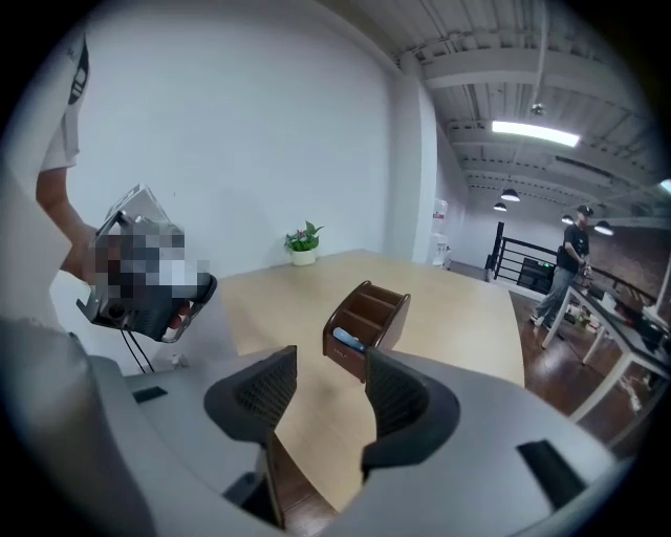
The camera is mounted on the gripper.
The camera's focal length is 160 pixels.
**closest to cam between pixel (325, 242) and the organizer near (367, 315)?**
the organizer near (367, 315)

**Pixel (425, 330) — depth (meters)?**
0.343 meters

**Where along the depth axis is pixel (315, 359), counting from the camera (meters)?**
0.276 meters

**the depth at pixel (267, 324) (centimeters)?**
36.6 centimeters

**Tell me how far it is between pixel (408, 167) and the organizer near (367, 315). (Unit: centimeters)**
143.1 centimeters

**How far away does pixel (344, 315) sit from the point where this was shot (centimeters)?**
26.6 centimeters

